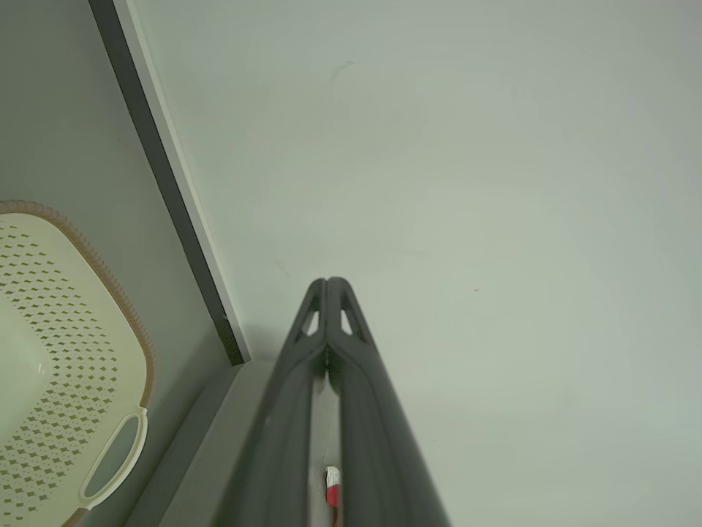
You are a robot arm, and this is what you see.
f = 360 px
Question: Estimate the distance from the camera to the spot at pixel [34, 191]. Answer in inches. Leave out the unit.
Answer: 16.7

Question: Camera-to-spot at pixel [521, 43] range? Answer in inches. Leave out the unit.
Answer: 17.6

Question: which of the spot at pixel [251, 72] and the spot at pixel [132, 167] does the camera see from farther away
Answer: spot at pixel [132, 167]

Question: How far is the spot at pixel [132, 204] from me, looking through this camera? Answer in inches. Leave out the unit.
Answer: 23.7

